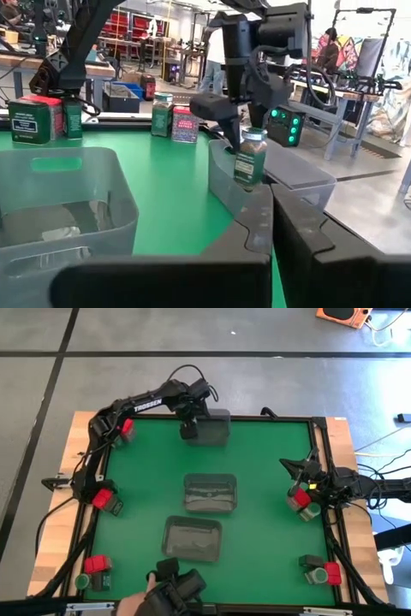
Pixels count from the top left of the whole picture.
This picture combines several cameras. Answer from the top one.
Operator: How far off is the small green-lidded spice jar at (250, 156) from whoever took this picture (inches)?
Robot: 19.2 inches from the camera.
